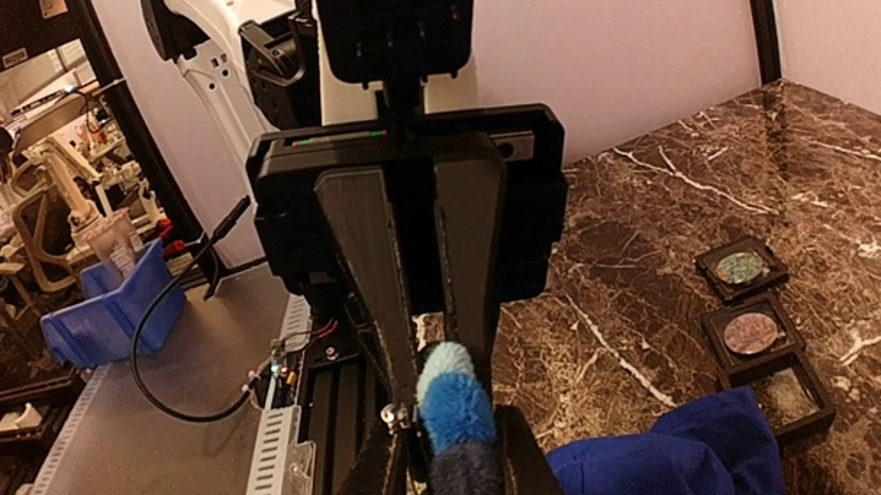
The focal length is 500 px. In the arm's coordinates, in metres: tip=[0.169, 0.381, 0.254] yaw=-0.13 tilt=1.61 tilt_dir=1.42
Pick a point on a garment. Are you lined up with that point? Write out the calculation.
Garment: pixel (706, 463)
Where the gripper would land if lowered straight down: (452, 427)
Offset right in the image ~ 0.094 m
Offset up in the image ~ 0.076 m, after correcting for the viewing angle (in raw pixels, the point is below the landing spot)
Image right, in the arm's axes = (cos(yaw), sin(yaw)) = (cos(-0.13), sin(-0.13)) = (0.992, -0.130)
Image up, in the arm's axes = (-sin(yaw), cos(yaw)) = (0.130, 0.992)
Move = offset right * image right + offset up * image up = 0.094 * (0.992, -0.130) + 0.076 * (0.130, 0.992) = (0.103, 0.063) m
Goal = tip + move = (0.169, 0.381) + (0.103, 0.063) = (0.272, 0.444) m
Length of the move = sqrt(0.103**2 + 0.063**2) = 0.121 m
Lined up (within 0.02 m)? 0.121 >= 0.02, so no
